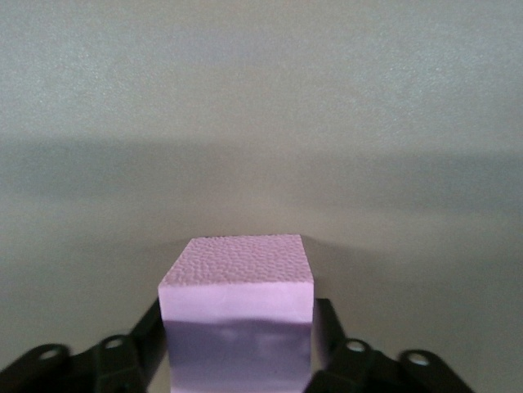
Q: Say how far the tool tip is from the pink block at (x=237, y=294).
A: Estimated at 2.1 inches.
